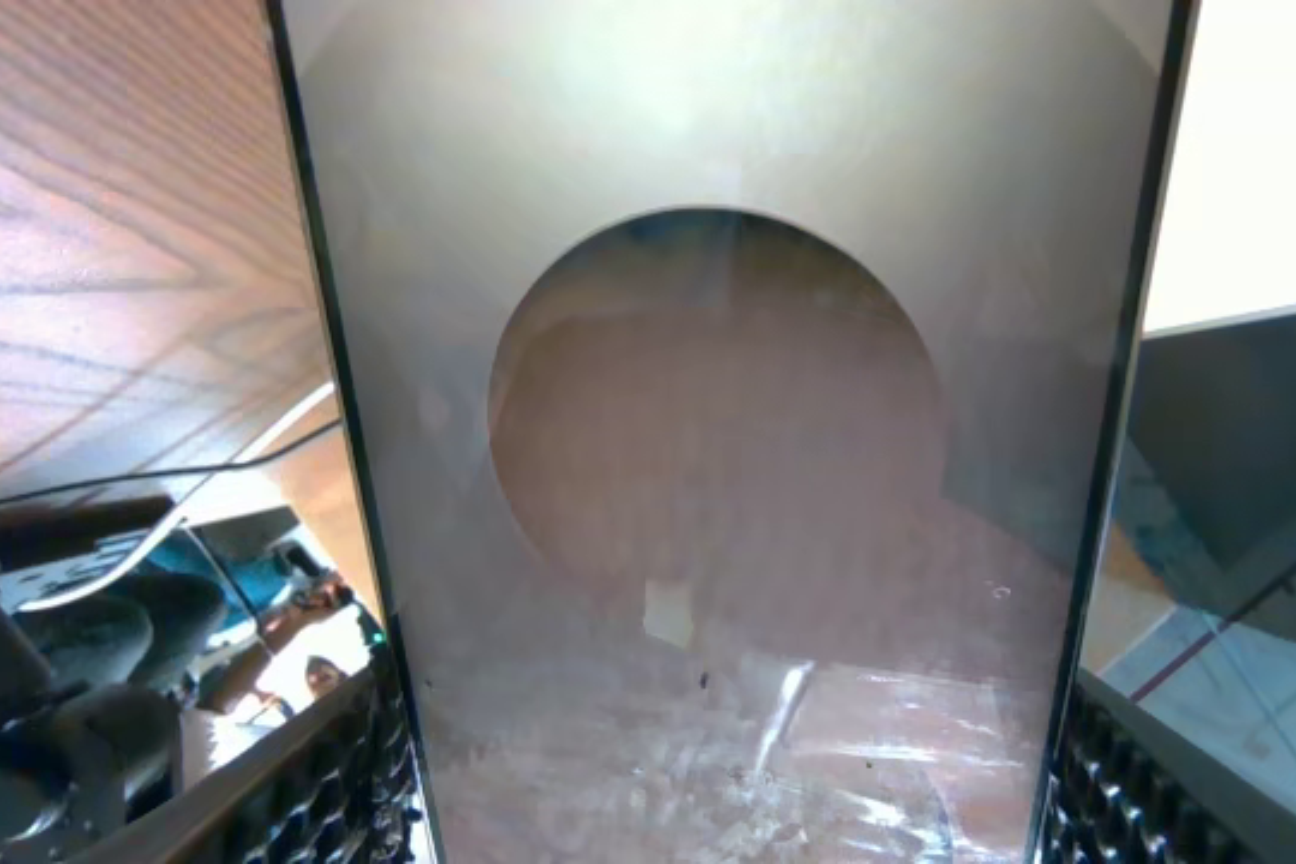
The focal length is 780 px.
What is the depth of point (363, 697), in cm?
8.2
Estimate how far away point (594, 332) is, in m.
0.075
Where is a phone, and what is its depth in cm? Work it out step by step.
Location: (733, 236)
Edge pixels: (349, 430), (1119, 430)
Span in pixels = 1119 - 349 = 770 px
True span ≈ 7.6 cm
Distance = focal length × true span / span in pixels = 780 × 7.6 / 770 = 7.7 cm
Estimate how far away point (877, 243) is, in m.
0.071
